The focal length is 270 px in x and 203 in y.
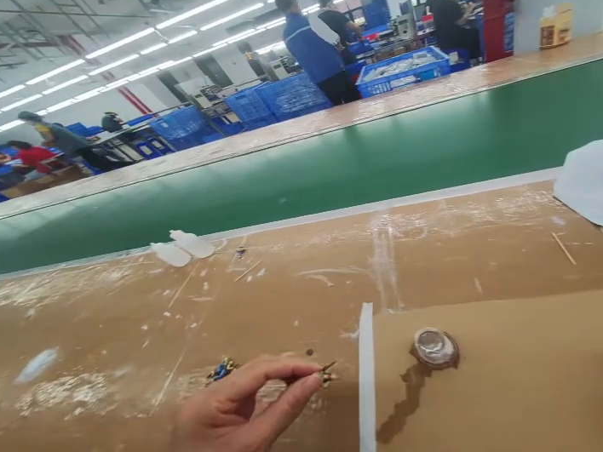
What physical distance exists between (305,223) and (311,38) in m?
2.63

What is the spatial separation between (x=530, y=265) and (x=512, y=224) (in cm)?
8.2

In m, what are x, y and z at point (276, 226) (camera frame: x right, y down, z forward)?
(-0.047, -0.002, 0.570)

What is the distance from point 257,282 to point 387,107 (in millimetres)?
909

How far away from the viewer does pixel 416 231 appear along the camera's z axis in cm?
38.6

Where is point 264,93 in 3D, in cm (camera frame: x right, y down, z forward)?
(-44.1, -213.2, 313.5)

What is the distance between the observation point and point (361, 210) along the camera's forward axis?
0.50 meters

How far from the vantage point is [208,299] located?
1.609 ft

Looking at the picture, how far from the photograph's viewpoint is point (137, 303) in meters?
0.58

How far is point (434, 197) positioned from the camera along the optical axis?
0.43 m

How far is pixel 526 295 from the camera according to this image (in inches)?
9.85

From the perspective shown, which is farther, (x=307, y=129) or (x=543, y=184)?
(x=307, y=129)

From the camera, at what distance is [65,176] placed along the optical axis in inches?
258.97

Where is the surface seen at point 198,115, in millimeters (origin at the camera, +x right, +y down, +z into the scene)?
(-1656, -2427, 4539)

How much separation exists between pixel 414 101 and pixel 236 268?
3.109 ft

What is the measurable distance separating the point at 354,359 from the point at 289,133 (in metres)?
1.16

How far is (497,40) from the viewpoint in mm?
1458

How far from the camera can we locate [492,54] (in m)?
1.57

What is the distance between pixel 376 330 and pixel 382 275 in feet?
0.28

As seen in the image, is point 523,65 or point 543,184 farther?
point 523,65
